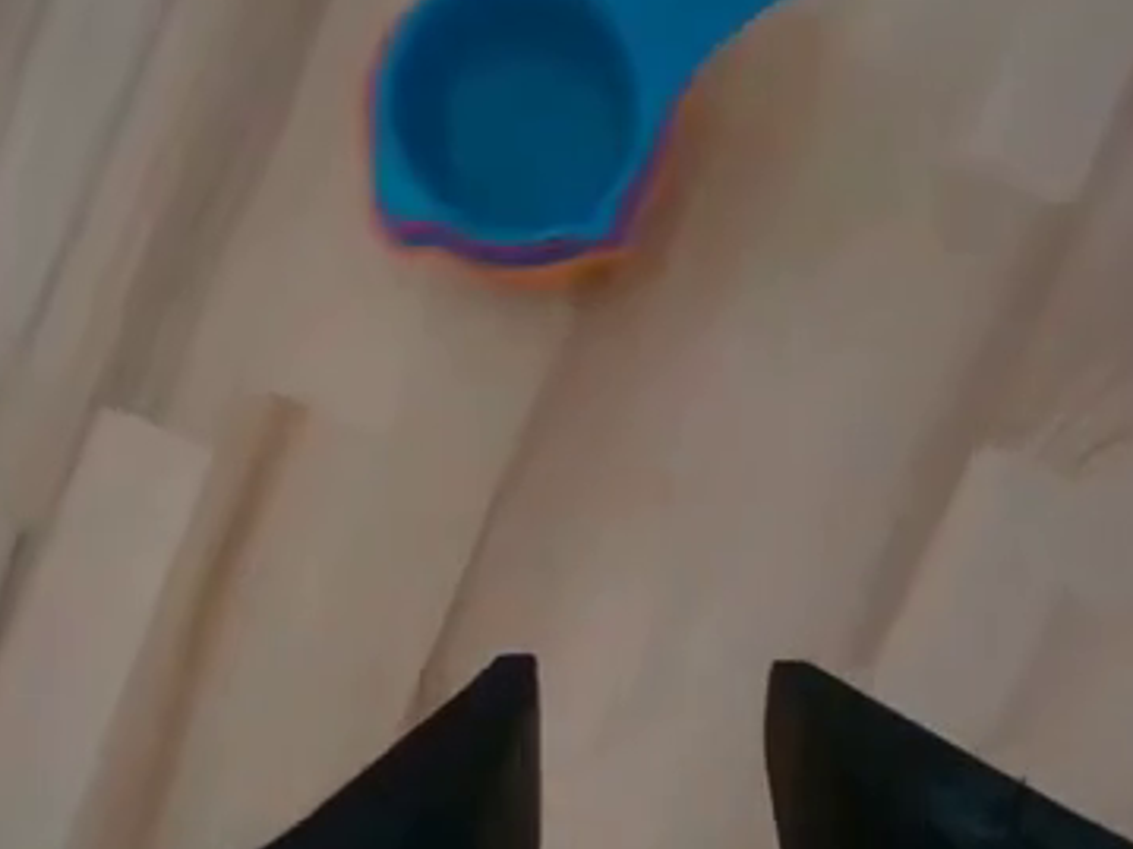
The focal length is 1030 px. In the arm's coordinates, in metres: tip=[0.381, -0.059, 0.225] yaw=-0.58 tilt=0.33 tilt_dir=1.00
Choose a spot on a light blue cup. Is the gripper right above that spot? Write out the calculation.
Light blue cup: at (547, 55)
Going straight down, the gripper lands at: (615, 584)
Offset right in the picture ≈ -0.020 m
Offset up in the picture ≈ 0.151 m
Picture right, in the arm's axes = (cos(yaw), sin(yaw)) = (cos(-0.58), sin(-0.58)) = (0.836, -0.548)
Picture up, in the arm's axes = (-sin(yaw), cos(yaw)) = (0.548, 0.836)
Move = offset right × picture right + offset up × picture up = -0.020 × (0.836, -0.548) + 0.151 × (0.548, 0.836) = (0.066, 0.137) m
New position = tip + move = (0.381, -0.059) + (0.066, 0.137) = (0.447, 0.078) m
Distance to move = √(0.066² + 0.137²) = 0.152 m
Lined up (within 0.02 m)? 0.152 ≥ 0.02, so no
